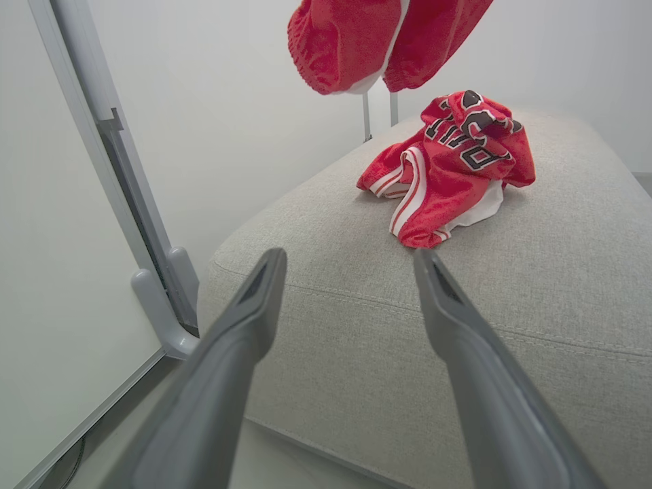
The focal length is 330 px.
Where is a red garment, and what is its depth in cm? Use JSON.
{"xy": [449, 168], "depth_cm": 33.6}
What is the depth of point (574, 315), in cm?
25.0
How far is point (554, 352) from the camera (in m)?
0.242
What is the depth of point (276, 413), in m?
0.397
